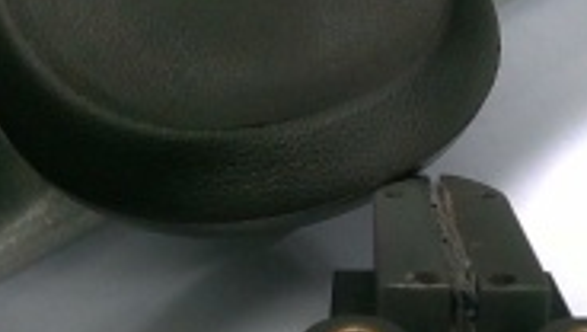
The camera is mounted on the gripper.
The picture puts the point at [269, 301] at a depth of 0.124 meters.
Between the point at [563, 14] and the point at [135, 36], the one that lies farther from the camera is the point at [563, 14].
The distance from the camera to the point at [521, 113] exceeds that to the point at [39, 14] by 0.042 meters.
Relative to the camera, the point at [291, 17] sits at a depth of 0.105 meters.
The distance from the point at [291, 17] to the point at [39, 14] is 0.034 meters.
